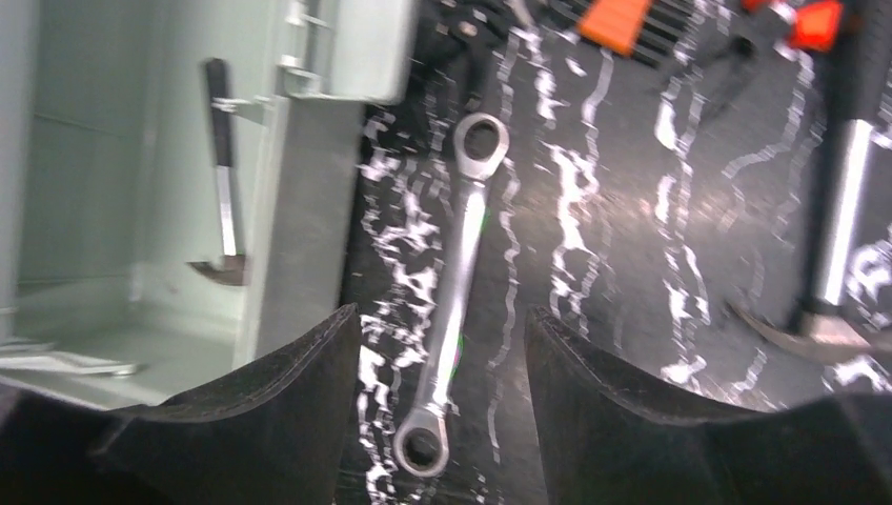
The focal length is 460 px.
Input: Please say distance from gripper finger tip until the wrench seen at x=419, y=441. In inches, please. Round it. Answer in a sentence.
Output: The separation between the fingertips and the wrench seen at x=419, y=441 measures 7 in.
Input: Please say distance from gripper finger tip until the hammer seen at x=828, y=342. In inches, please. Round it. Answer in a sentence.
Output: The separation between the fingertips and the hammer seen at x=828, y=342 measures 8 in.
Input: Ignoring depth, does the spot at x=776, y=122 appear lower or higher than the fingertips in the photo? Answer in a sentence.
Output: In the photo, the spot at x=776, y=122 appears higher than the fingertips.
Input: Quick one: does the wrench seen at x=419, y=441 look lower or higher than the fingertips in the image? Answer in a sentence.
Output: In the image, the wrench seen at x=419, y=441 appears lower than the fingertips.
